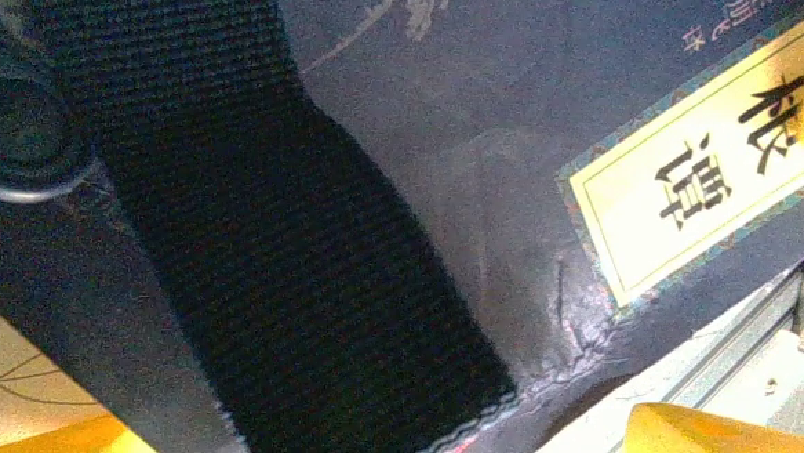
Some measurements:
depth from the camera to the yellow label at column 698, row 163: 10.1 cm
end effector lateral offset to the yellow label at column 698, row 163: 5.7 cm to the right
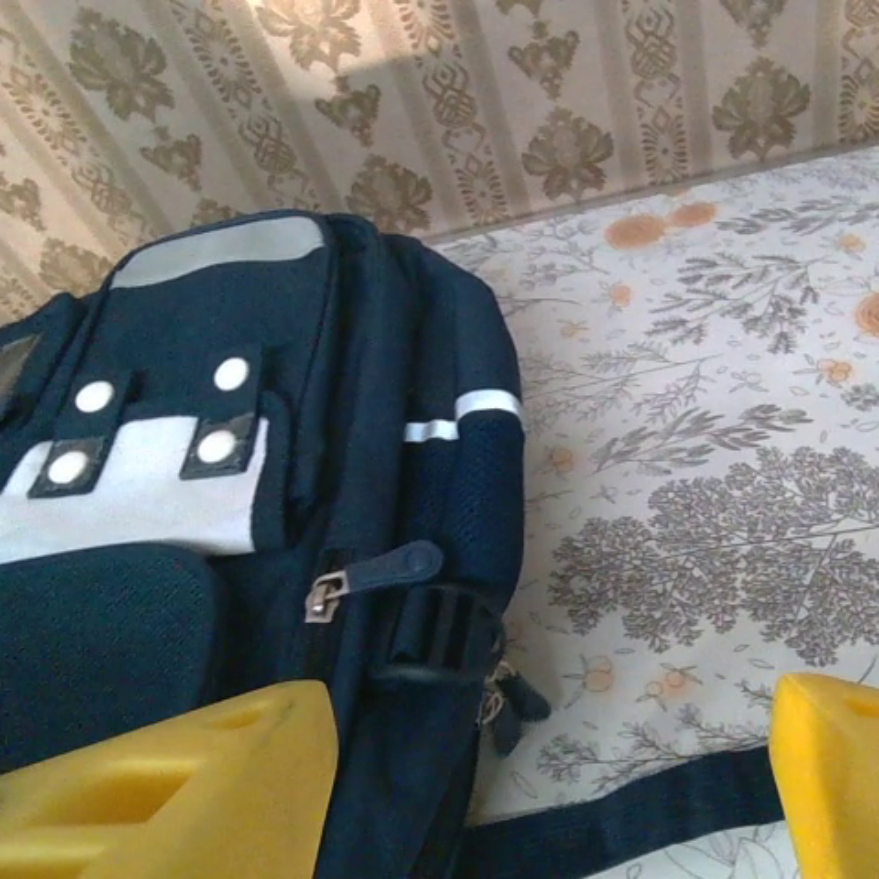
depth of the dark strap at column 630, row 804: 24.7 cm
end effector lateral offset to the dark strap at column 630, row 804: 3.0 cm to the right
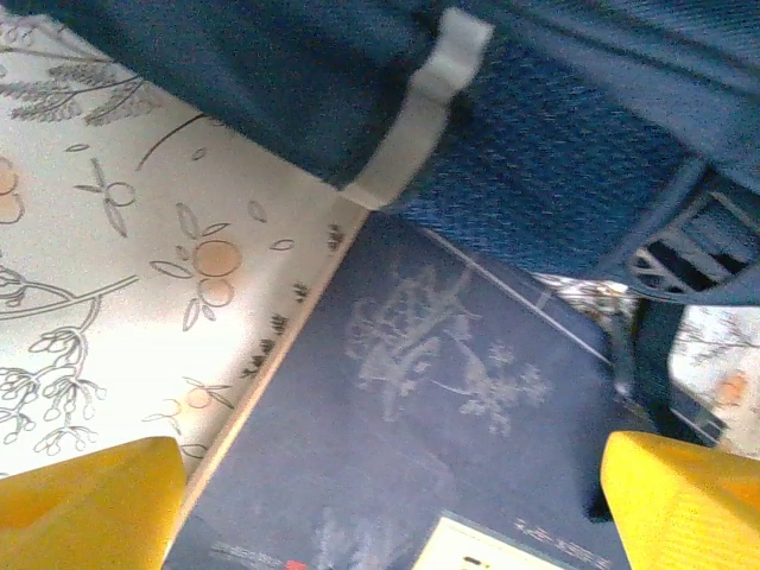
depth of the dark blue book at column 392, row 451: 15.2 cm
